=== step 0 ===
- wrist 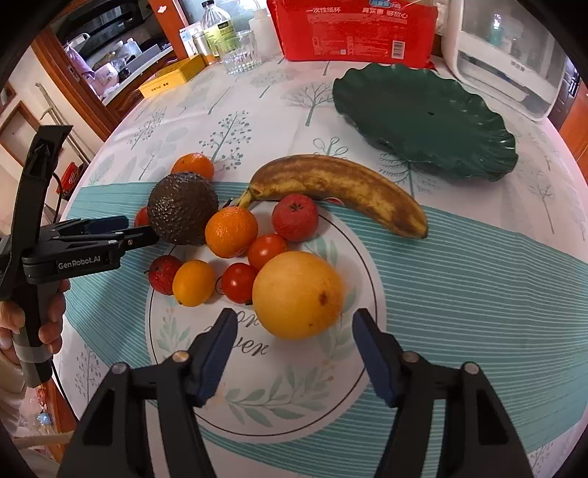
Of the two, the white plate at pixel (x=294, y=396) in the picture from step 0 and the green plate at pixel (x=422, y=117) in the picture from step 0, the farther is the green plate.
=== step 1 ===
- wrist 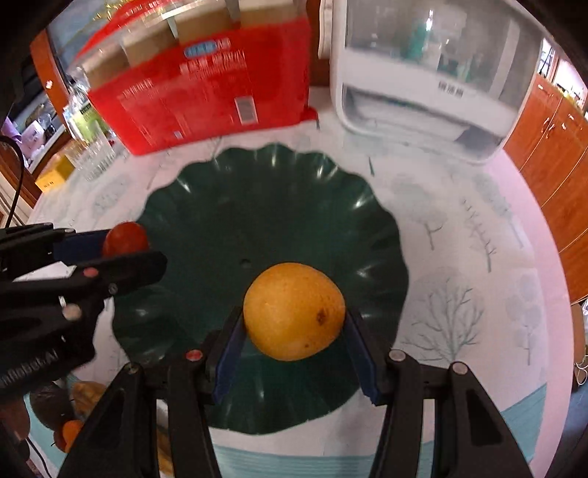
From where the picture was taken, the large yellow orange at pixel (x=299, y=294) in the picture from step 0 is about 4.4 in away.
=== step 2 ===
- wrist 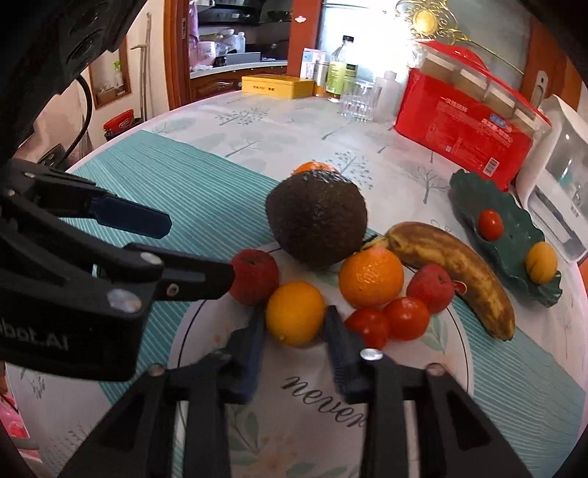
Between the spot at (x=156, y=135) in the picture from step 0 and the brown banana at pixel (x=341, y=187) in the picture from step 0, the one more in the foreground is the brown banana at pixel (x=341, y=187) in the picture from step 0.
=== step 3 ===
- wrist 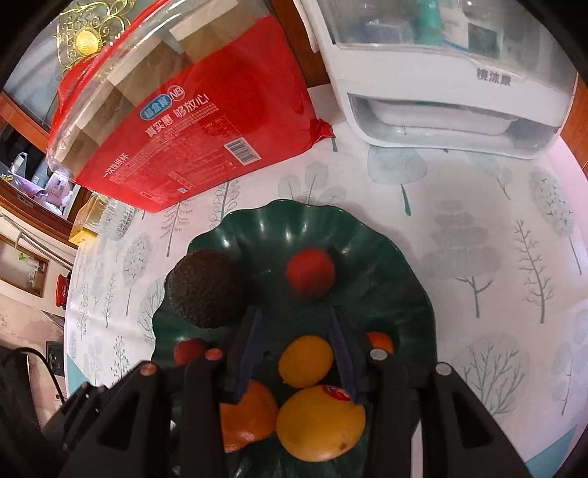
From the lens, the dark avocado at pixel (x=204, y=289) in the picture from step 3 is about 5.7 in away.
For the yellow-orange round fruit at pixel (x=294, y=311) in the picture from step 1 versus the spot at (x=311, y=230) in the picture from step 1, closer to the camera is the yellow-orange round fruit at pixel (x=294, y=311) in the picture from step 1.
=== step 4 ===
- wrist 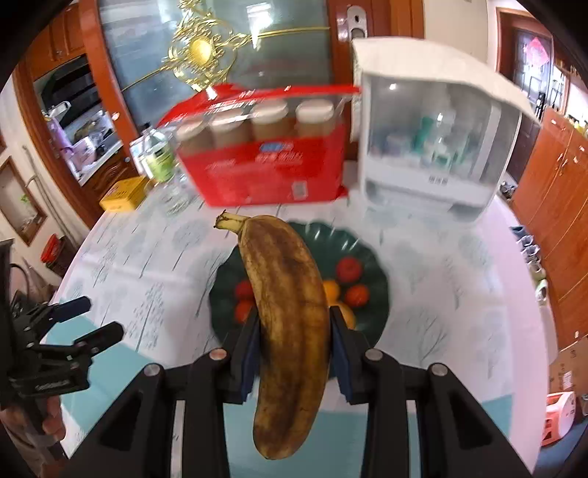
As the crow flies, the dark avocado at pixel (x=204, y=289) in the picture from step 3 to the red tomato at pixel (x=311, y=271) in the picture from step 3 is 2.9 in.
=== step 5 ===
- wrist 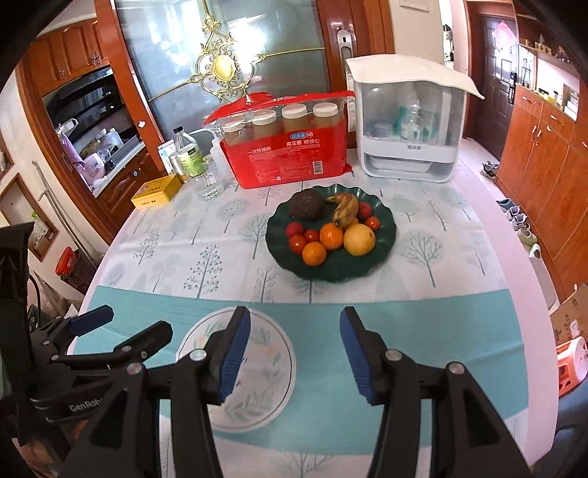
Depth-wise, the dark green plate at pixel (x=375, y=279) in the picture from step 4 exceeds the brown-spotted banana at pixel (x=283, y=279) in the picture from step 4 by 7.2 in.
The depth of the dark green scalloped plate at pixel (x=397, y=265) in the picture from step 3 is 5.3 in.
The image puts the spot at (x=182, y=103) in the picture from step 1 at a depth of 7.8 in.
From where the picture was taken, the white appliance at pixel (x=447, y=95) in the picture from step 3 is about 4.0 in away.
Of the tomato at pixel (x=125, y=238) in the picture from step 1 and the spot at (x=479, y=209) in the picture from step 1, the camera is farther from the spot at (x=479, y=209) in the picture from step 1.
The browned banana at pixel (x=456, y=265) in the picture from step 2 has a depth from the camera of 5.3 in.
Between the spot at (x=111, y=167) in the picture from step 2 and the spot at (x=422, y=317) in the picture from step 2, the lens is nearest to the spot at (x=422, y=317) in the picture from step 2.
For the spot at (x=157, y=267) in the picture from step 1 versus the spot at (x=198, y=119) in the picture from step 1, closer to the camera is the spot at (x=157, y=267) in the picture from step 1.
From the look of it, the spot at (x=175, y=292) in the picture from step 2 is 2.6 in from the camera.
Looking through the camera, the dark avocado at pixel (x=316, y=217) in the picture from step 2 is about 4.8 in away.
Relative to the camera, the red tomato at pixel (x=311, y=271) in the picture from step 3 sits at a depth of 5.7 in.
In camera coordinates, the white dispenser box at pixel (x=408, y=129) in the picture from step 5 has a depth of 15.6 in.
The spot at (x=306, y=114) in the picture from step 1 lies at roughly 10.6 in from the camera.
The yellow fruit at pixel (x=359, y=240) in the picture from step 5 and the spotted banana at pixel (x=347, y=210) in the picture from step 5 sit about 2.0 in from each other.
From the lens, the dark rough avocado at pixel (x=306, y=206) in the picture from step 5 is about 16.4 in away.
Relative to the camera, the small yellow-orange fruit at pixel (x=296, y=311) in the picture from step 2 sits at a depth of 4.1 in.
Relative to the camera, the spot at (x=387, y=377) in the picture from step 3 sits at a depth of 2.5 in.
